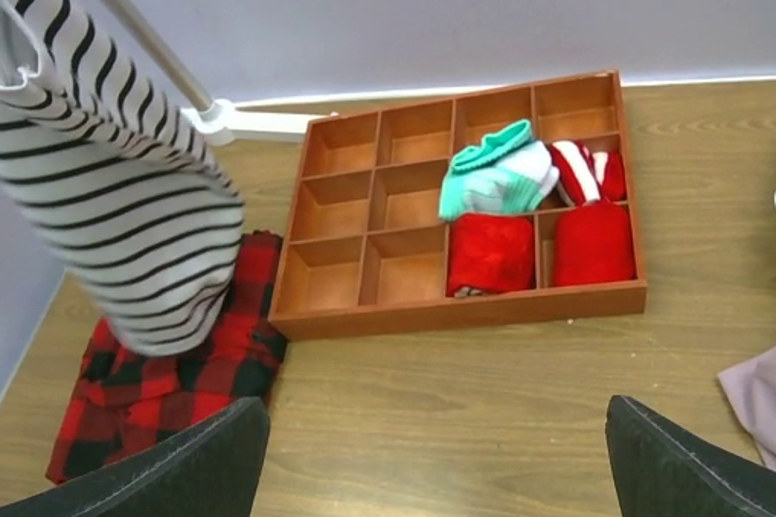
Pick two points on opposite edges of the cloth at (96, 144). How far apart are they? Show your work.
True size ~ 13.0 cm
Endpoints: (18, 205), (163, 93)
Size in the image = sqrt((163 - 18)**2 + (205 - 93)**2) = 183 px
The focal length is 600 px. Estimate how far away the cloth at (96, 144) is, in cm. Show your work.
Distance from the camera = focal length * true size / size in the image = 600 * 13.0 / 183 = 42.6 cm
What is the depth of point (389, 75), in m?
0.73
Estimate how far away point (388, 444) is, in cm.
53.8
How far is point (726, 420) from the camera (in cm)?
48.0
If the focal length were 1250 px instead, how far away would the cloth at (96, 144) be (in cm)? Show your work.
Distance from the camera = focal length * true size / size in the image = 1250 * 13.0 / 183 = 88.8 cm
